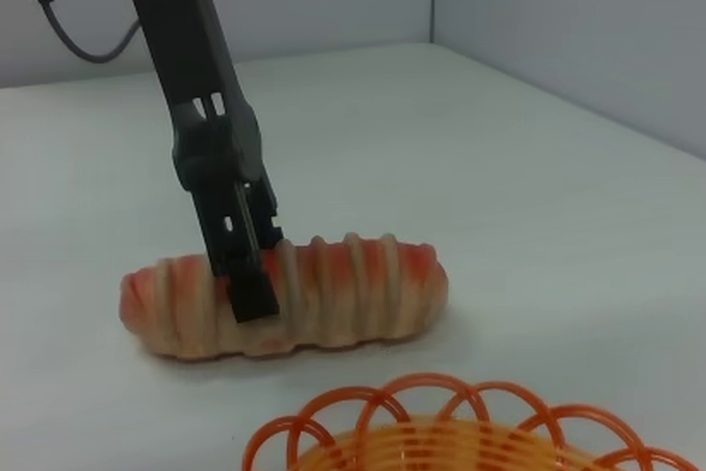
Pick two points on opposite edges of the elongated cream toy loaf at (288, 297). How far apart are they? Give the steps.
Real size ≈ 14.2 cm
Endpoints: (121, 317), (445, 279)
Apparent size = √((445 − 121)² + (317 − 279)²) = 326 px
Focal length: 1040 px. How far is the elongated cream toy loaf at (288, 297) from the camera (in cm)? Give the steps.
Depth = focal length × real size / apparent size = 1040 × 14.2 / 326 = 45.3 cm
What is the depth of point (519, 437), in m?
0.337
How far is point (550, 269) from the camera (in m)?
0.540
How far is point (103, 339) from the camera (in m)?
0.476
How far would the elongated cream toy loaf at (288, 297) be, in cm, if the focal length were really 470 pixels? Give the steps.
Depth = focal length × real size / apparent size = 470 × 14.2 / 326 = 20.5 cm
